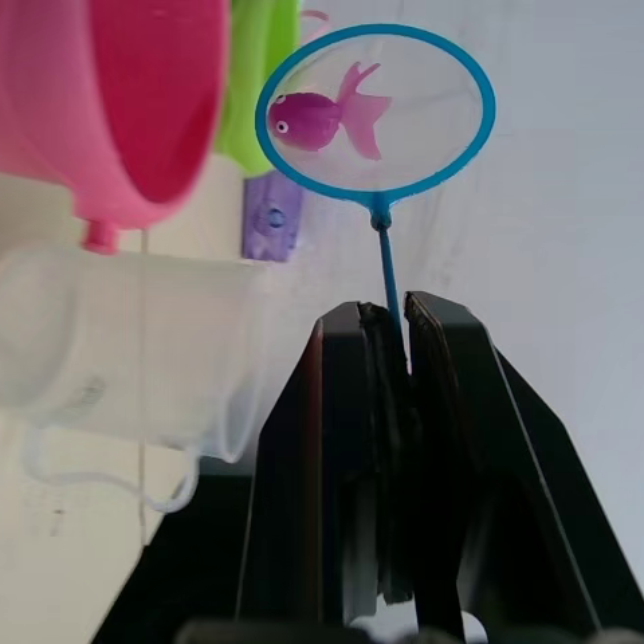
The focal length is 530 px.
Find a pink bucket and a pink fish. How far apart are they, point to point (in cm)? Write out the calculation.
Pink bucket: at (93, 97), depth ~ 10.4 cm
Pink fish: at (305, 121), depth ~ 16.7 cm
Offset in the image plane ~ 4.5 cm
Depth offset = 16.7 - 10.4 = 6.3 cm
Total distance = sqrt(offset in the image plane**2 + depth offset**2) = sqrt(4.5**2 + 6.3**2) = 7.7 cm
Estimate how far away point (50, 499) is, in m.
0.249
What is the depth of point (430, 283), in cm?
66.0
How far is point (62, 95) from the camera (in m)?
0.101
